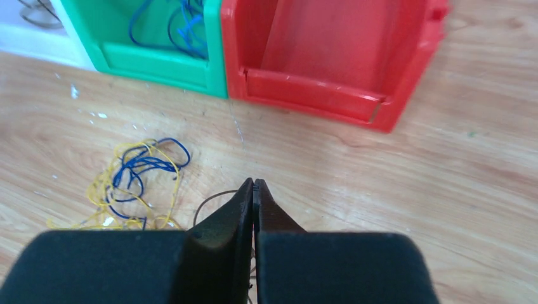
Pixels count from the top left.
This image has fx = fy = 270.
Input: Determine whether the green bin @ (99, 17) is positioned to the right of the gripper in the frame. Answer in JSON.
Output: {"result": false}
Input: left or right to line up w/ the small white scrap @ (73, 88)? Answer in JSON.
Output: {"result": "left"}
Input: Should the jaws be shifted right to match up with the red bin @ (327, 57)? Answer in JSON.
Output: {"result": true}
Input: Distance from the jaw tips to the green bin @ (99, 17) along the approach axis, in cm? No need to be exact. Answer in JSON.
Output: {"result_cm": 13}
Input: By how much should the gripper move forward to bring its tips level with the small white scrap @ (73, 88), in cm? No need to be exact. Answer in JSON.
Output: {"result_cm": 14}
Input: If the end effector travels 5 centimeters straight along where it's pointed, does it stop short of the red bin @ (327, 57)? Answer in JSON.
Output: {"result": true}
